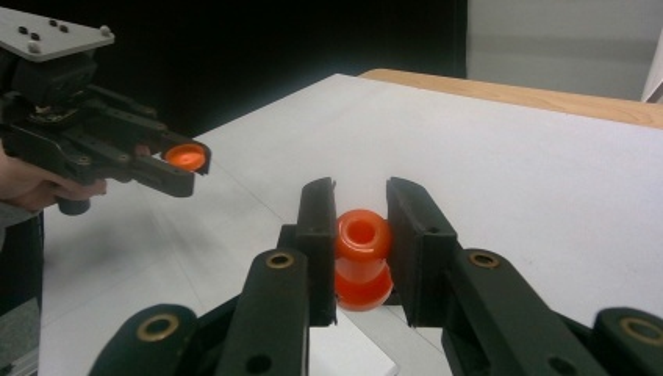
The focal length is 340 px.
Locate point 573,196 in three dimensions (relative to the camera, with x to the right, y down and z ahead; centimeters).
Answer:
(18.5, 0.7, 25.8)

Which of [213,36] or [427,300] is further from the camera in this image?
[213,36]

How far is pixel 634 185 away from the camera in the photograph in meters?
0.254

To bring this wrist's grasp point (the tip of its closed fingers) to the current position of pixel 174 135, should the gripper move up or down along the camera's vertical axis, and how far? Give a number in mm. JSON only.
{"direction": "up", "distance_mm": 48}

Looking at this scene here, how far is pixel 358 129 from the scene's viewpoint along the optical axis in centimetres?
42.9

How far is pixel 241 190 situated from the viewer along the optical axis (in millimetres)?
368

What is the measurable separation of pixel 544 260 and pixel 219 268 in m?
0.236

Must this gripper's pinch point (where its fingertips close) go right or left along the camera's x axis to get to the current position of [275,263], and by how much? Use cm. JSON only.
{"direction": "left", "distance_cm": 2.0}

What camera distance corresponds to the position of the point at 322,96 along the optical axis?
1.804 ft

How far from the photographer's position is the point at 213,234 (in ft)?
1.032

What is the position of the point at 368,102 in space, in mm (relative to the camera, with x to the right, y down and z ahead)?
(54, -123, 494)

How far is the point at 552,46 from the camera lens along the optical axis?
55.76 inches

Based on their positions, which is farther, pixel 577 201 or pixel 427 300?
pixel 577 201

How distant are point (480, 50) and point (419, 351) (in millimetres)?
1753

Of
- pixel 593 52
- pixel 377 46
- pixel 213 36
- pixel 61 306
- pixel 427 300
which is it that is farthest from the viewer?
pixel 593 52

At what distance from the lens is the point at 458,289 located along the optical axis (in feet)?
0.223

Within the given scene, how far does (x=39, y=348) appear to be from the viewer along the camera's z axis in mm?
245

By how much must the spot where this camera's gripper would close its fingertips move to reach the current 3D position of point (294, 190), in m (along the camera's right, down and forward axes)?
(-0.046, -0.004, 0.234)

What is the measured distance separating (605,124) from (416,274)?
362 millimetres

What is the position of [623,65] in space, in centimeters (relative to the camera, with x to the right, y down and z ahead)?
(112.4, -47.0, 129.8)

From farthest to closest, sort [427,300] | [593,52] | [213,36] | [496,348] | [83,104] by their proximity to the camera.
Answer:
[593,52] → [213,36] → [83,104] → [427,300] → [496,348]

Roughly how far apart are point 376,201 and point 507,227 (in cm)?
10.7

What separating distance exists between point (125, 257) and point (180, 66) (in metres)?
0.479

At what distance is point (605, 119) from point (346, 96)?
1.074ft

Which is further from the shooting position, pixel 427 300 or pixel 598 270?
pixel 598 270

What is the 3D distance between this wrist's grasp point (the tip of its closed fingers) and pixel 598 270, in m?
0.183

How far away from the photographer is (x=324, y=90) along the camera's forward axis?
0.571 m
